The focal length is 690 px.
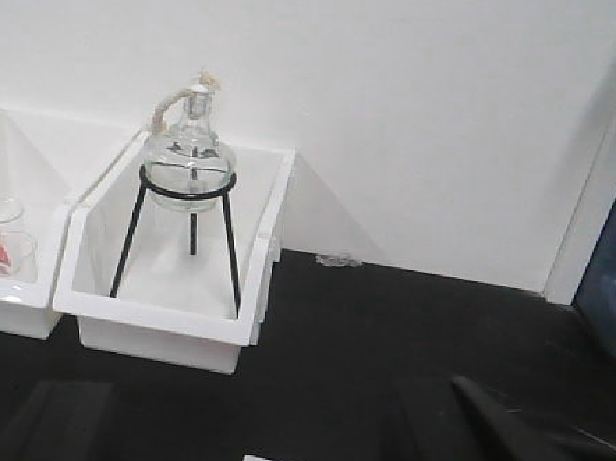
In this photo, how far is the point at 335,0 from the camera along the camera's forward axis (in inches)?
24.22

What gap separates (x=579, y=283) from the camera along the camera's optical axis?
70.6cm

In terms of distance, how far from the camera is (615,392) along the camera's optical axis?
611 millimetres

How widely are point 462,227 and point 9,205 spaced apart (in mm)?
446

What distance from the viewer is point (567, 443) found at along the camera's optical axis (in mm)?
551

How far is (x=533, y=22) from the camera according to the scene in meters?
0.61

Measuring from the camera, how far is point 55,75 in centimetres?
67.3

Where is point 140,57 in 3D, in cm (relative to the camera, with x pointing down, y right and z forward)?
(-16.5, -16.0, 65.6)

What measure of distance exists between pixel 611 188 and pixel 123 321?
0.45m

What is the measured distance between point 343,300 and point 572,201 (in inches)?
9.23

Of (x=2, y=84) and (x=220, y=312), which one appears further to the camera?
(x=2, y=84)

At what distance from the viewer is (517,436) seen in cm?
9.4

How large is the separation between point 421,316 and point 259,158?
8.61 inches

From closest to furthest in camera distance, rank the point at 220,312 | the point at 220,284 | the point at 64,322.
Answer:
1. the point at 64,322
2. the point at 220,312
3. the point at 220,284

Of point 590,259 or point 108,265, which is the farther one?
point 590,259

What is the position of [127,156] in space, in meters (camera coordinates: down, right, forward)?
(-0.067, -0.164, 0.624)

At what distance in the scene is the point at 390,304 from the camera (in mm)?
678

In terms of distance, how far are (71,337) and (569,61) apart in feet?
1.59

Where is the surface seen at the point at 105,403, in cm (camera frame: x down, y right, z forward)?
(2.6, -3.1, 10.3)

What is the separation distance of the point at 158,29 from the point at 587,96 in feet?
1.27

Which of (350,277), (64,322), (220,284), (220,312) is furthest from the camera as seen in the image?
(350,277)

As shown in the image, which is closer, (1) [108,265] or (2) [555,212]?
(1) [108,265]

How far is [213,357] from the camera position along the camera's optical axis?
543mm
